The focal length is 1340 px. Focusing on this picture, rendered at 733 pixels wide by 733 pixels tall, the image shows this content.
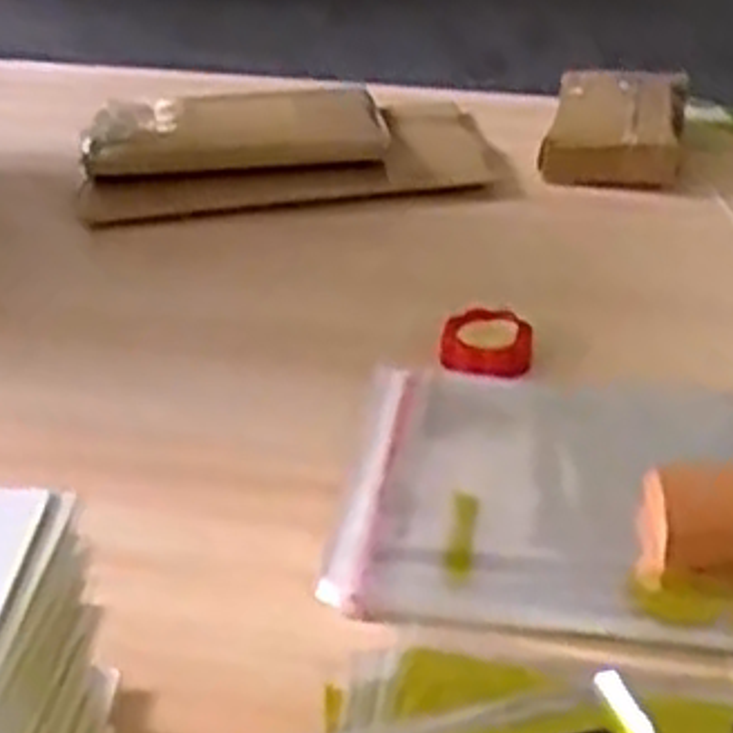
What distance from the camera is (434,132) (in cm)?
123.0

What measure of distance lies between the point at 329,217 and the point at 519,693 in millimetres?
571

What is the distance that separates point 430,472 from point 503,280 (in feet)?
0.86

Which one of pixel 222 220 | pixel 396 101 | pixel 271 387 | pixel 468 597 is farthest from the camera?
pixel 396 101

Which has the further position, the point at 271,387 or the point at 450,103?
the point at 450,103

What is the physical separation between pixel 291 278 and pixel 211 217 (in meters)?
0.12

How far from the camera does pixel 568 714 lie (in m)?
0.68

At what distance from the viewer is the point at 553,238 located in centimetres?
111.4

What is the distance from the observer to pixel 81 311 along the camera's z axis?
1.02 m

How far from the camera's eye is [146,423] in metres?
0.92

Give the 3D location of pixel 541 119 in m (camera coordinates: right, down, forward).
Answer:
(0.165, -0.232, 1.261)

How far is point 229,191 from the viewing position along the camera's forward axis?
46.46 inches

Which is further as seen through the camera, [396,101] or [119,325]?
[396,101]

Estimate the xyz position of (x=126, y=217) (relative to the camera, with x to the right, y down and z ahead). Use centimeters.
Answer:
(-20.4, -12.6, 113.2)

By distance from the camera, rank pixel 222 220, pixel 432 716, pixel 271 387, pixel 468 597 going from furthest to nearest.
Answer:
1. pixel 222 220
2. pixel 271 387
3. pixel 468 597
4. pixel 432 716

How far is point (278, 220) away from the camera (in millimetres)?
1163

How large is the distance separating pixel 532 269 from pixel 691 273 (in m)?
0.12

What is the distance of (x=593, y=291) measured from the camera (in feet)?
3.42

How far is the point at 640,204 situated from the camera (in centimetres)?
114.0

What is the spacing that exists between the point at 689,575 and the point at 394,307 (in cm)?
35.6

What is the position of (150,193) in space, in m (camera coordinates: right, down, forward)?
(-0.189, -0.151, 1.163)

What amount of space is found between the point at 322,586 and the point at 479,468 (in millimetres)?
140

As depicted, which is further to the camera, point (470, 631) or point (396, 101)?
point (396, 101)
